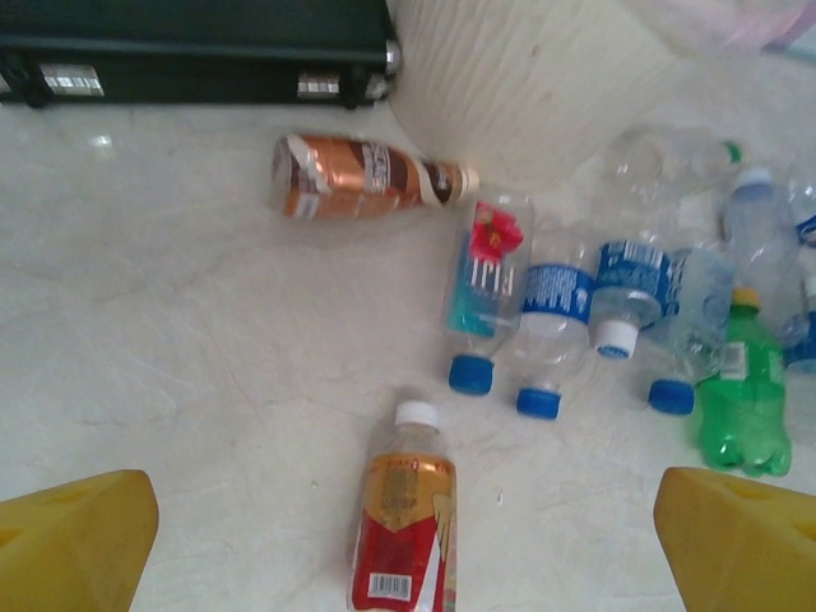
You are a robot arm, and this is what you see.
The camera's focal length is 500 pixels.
**Is it accurate to tell a viewer of this photo that the white cap at column 616, row 337 sits on the left side of the bottle at column 403, row 570?
(1) no
(2) yes**
(1)

**Should a hand pushing the white cap at column 616, row 337 toward the gripper rest on its right side, camera's view?
(1) yes
(2) no**
(1)

**A horizontal line sweeps down the photo from the top edge. Which of the bottle at column 403, row 570 or the white cap at column 616, row 337 does it touch first?
(1) the white cap
(2) the bottle**
(1)

